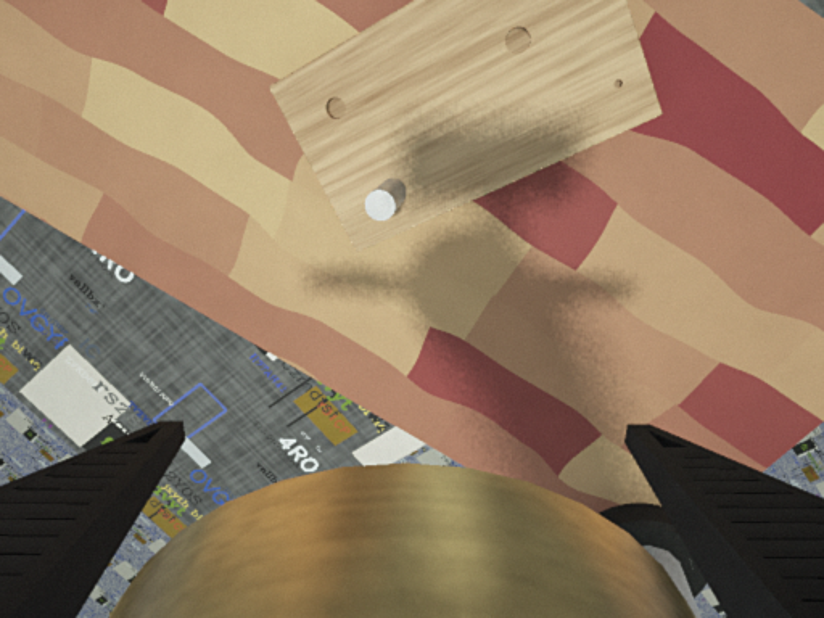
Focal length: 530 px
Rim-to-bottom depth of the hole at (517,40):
0.6 centimetres
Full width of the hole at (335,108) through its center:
1.1 centimetres
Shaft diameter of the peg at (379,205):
1.6 centimetres
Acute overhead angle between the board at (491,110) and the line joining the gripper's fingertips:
27°
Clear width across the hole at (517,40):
1.3 centimetres
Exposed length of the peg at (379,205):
3.9 centimetres
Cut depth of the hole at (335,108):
0.5 centimetres
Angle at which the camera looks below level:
66°
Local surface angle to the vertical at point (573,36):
90°
